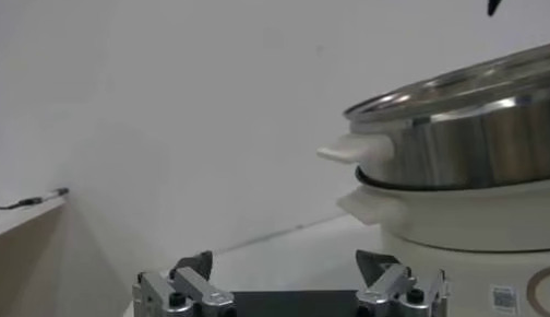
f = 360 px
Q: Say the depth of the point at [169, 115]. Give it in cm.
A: 66.7
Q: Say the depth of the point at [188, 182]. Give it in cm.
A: 68.7
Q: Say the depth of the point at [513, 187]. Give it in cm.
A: 25.1
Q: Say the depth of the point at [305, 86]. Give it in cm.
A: 67.9
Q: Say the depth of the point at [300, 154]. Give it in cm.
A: 69.5
